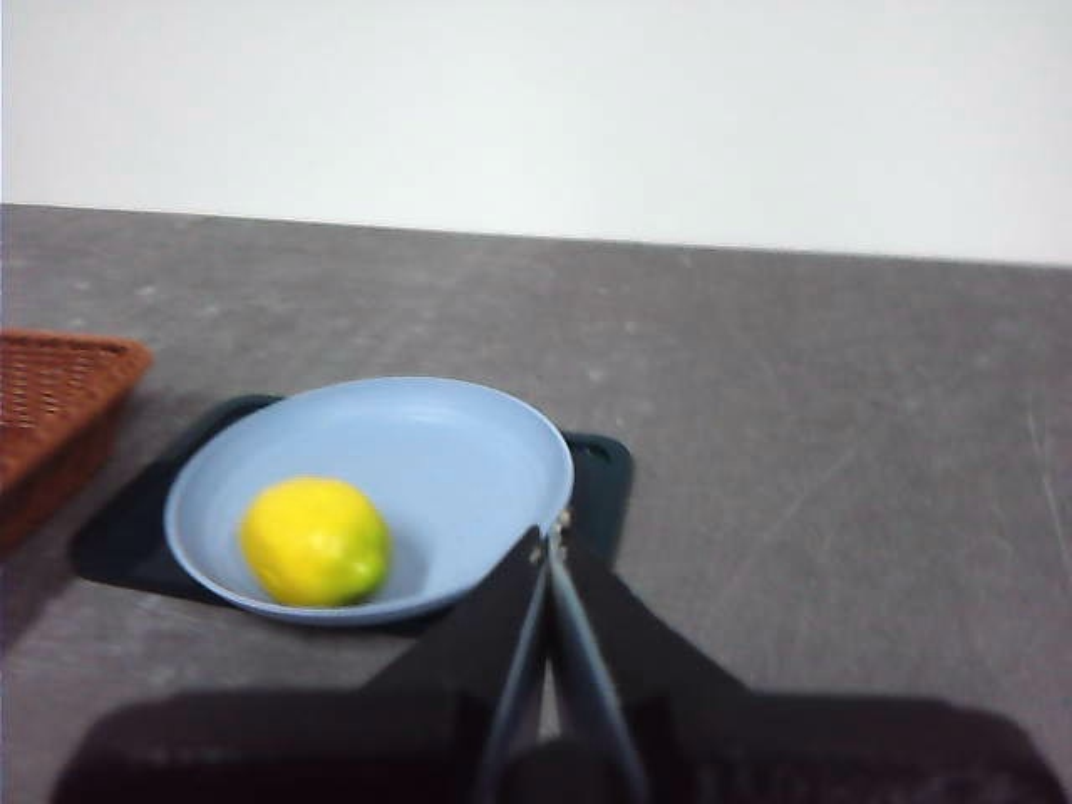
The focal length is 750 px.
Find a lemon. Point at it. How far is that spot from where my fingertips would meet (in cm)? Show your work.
Where the fingertips would meet: pixel (555, 580), depth ≈ 12.3 cm
Lemon: pixel (314, 540), depth ≈ 30.6 cm
Ahead = object depth − fingertip depth = 30.6 − 12.3 = 18.3 cm
Right of the fingertips ≈ -9.6 cm
Down from the fingertips ≈ 2.7 cm
Distance = √(ahead² + right² + down²) = √(18.3² + (-9.6)² + 2.7²) = 20.8 cm
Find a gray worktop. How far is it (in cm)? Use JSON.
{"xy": [840, 454], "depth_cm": 44.7}
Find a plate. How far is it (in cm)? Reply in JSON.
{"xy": [451, 454], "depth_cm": 43.0}
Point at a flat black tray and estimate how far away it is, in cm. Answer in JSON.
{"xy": [602, 478], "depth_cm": 42.3}
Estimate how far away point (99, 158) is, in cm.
81.6
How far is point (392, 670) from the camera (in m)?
0.084
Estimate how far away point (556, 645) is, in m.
0.114
